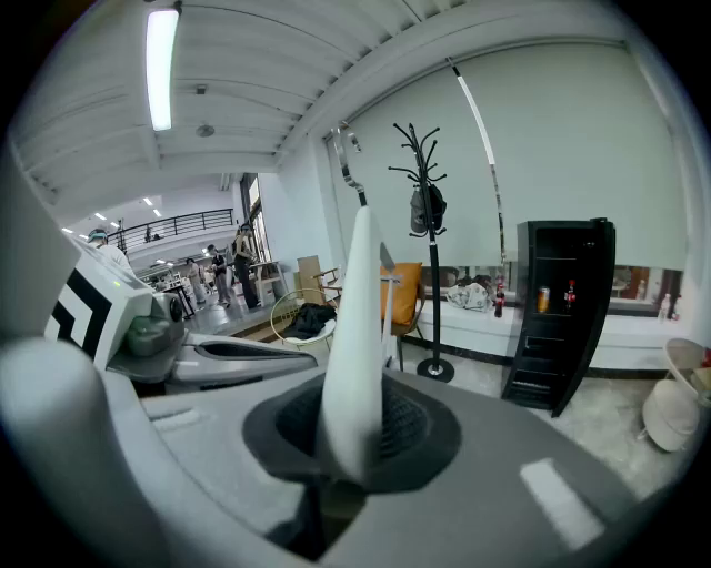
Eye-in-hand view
Work out which of the point at (x=353, y=306) and the coat stand at (x=428, y=210) is closer to the camera. Answer in a sentence. Between the point at (x=353, y=306) and the coat stand at (x=428, y=210), the one more in the foreground is the point at (x=353, y=306).
Looking at this photo, what's the depth of the point at (x=267, y=313)? Answer in m. Roughly is fine. Answer in a sentence. From the look of it, the point at (x=267, y=313) is 2.6 m from the camera.
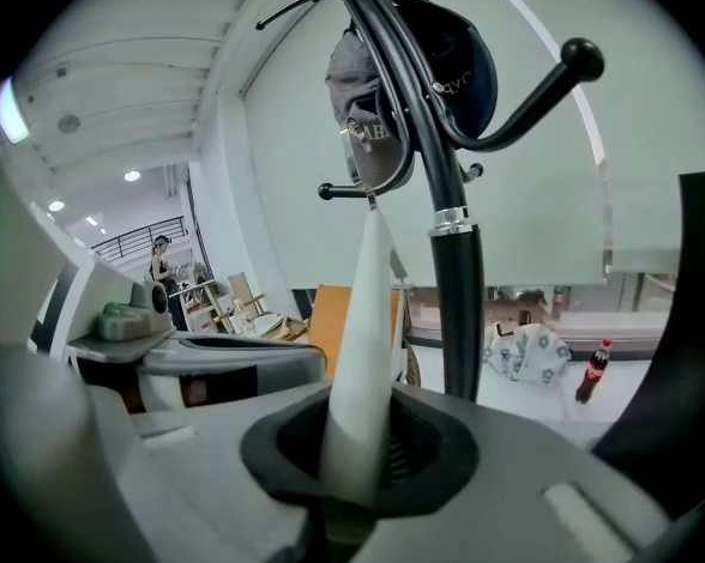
Work out which of the point at (x=288, y=226) and the black metal coat stand at (x=461, y=296) is closer to the camera. Answer in a sentence. Between the point at (x=288, y=226) and the black metal coat stand at (x=461, y=296), the one more in the foreground is the black metal coat stand at (x=461, y=296).
Looking at this photo, what's the depth of the point at (x=283, y=254)? Answer in m. Roughly is fine. Answer in a sentence. From the look of it, the point at (x=283, y=254) is 1.3 m from the camera.
